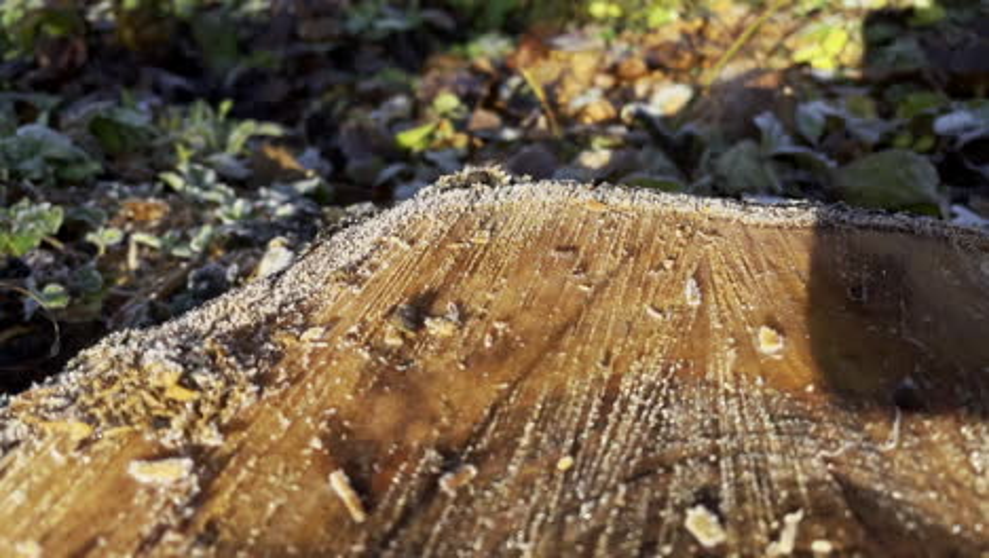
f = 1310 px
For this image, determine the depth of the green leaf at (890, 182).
757 mm
